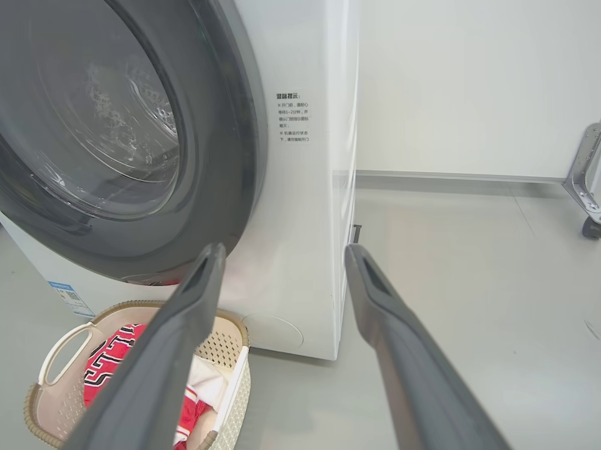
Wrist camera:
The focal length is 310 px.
> Let me know the depth of the spot at pixel [442, 74].
roughly 76.5 centimeters
> Let me know the depth of the caster at [591, 228].
roughly 76.5 centimeters
> Let me know the depth of the spot at pixel [539, 78].
roughly 73.1 centimeters
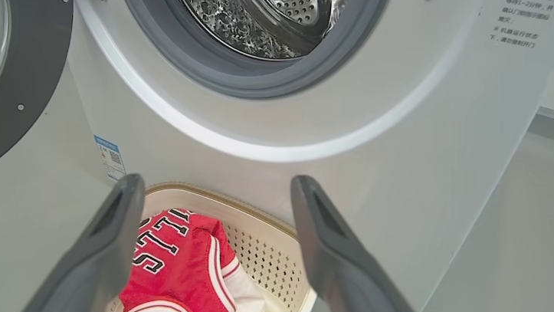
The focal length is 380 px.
> Let me know the depth of the basket at [280, 275].
roughly 54.0 centimeters
> Let me know the depth of the spot at pixel [423, 162].
roughly 37.3 centimeters
> Let me know the depth of the spot at pixel [174, 307].
roughly 44.0 centimeters
